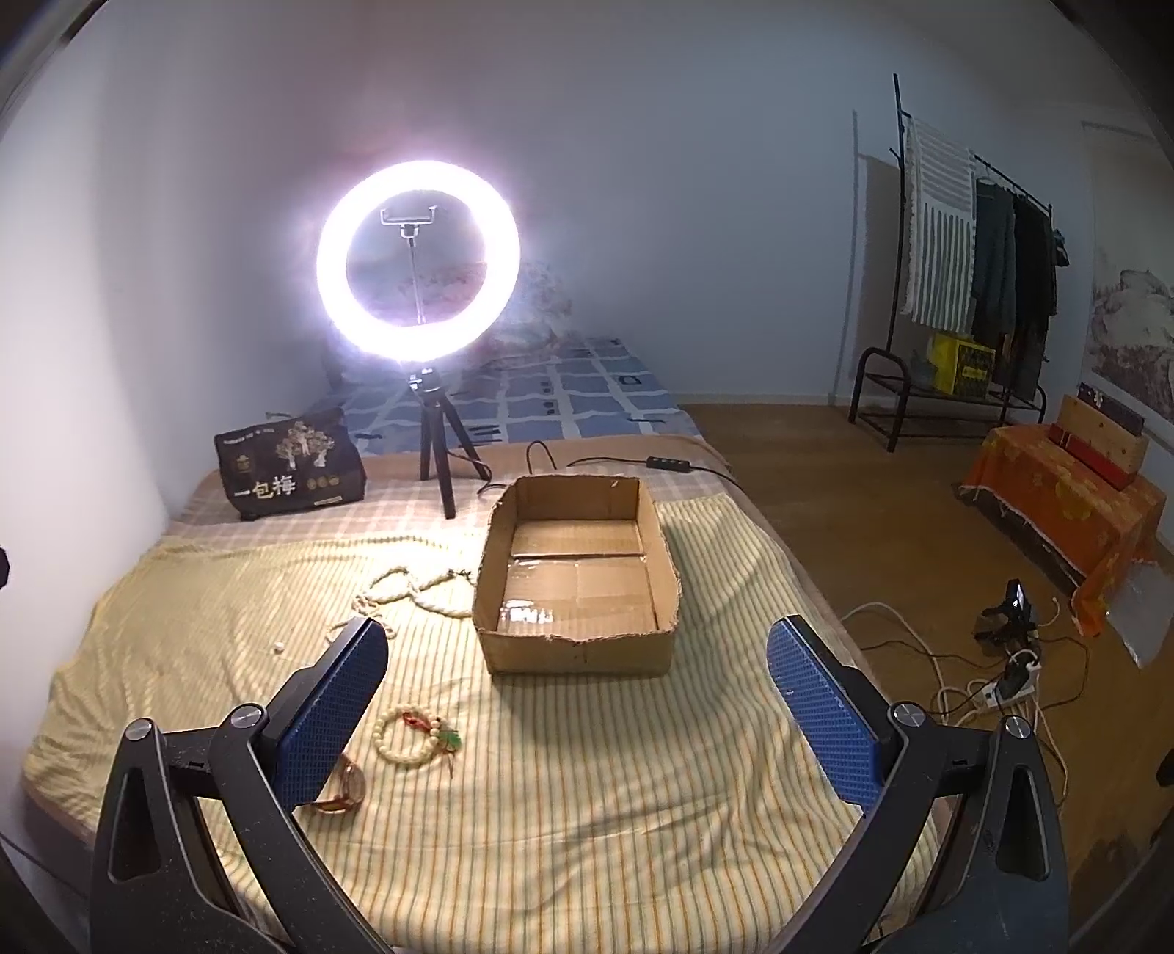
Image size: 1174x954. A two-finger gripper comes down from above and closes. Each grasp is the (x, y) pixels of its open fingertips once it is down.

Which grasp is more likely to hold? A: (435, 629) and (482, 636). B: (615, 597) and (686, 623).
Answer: B

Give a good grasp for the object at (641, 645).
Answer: [[475, 555], [515, 556]]

